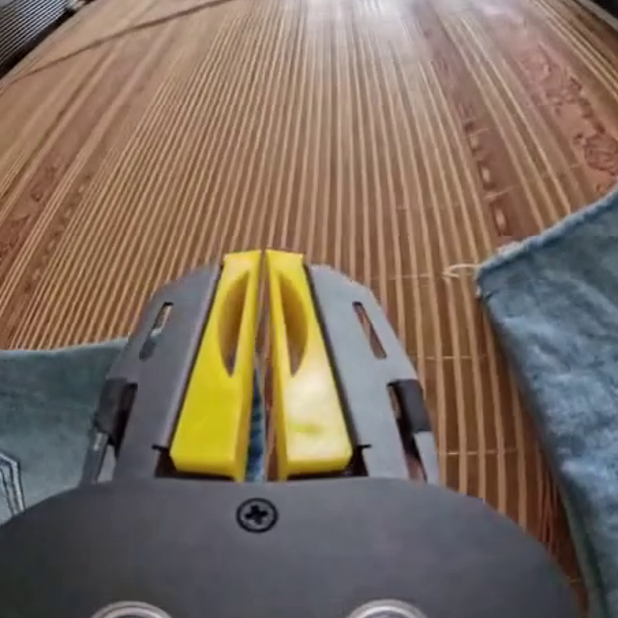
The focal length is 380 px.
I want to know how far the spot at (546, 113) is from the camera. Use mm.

Roughly 321 millimeters from the viewpoint.

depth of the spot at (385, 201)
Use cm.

34.6 centimeters or so.

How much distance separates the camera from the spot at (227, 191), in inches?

The depth is 15.8 inches.

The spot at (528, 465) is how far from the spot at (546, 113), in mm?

Best guess: 323 millimeters.

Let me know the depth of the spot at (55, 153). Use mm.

Close to 548 millimeters.

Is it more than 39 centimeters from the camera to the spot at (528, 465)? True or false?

False

